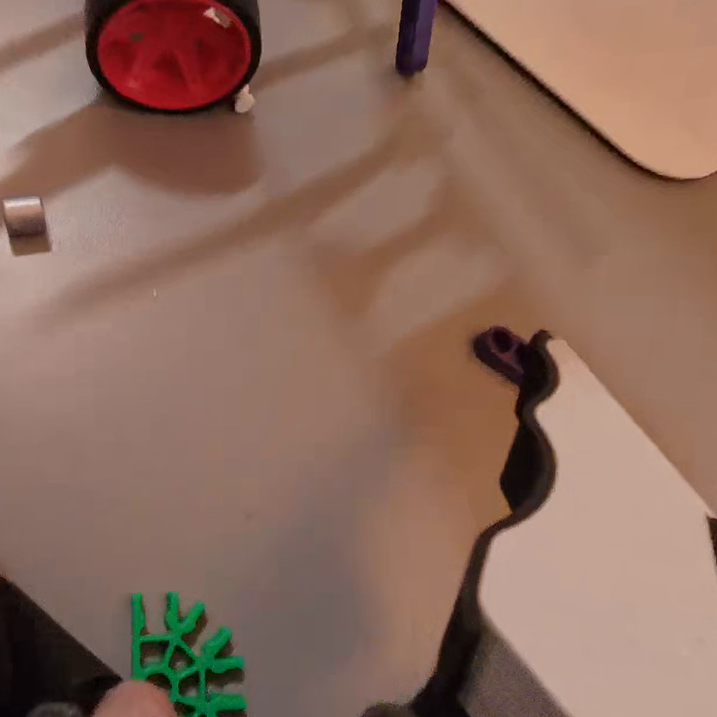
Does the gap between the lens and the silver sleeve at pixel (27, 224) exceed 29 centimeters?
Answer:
no
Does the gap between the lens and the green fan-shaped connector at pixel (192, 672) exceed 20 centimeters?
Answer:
no
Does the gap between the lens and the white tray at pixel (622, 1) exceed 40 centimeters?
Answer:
no
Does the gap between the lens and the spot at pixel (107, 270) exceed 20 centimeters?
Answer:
no
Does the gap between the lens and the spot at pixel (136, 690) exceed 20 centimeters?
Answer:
no
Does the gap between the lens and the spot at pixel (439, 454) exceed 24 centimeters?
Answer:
no
